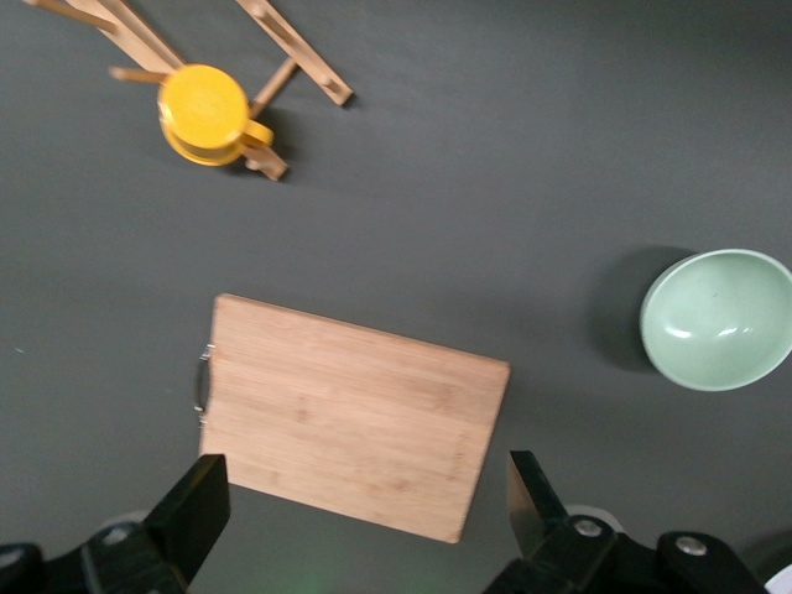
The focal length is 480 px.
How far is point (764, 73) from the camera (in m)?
0.426
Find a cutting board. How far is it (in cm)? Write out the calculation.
Location: (339, 417)
Edges: (211, 386), (485, 454)
Size in pixels = sqrt((485 - 211)**2 + (454 - 386)**2) = 282 px
Physical size ~ 32.8 cm
Distance from the camera = focal length * physical size / size in pixels = 480 * 32.8 / 282 = 55.8 cm
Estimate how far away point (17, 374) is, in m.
0.608
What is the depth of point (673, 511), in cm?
54.3
